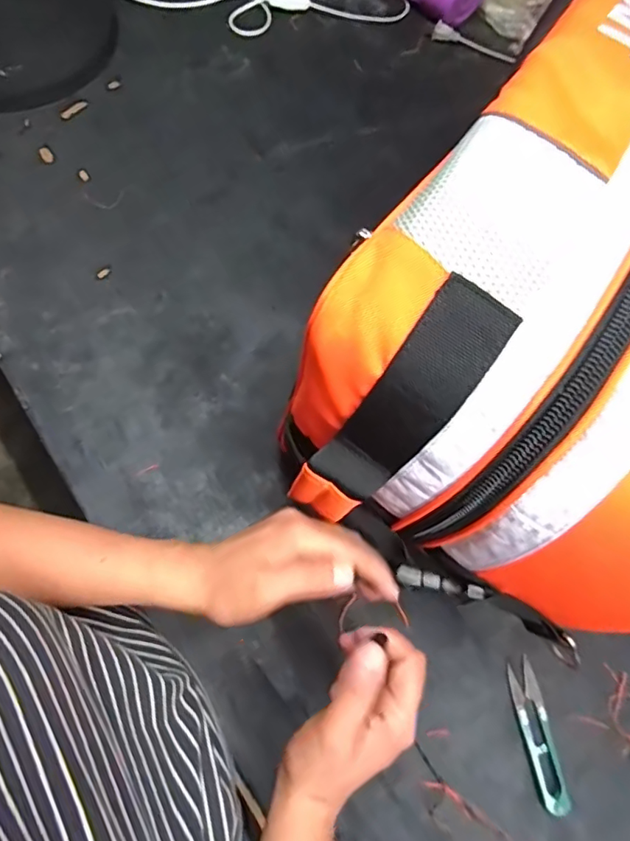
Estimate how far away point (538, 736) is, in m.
0.412
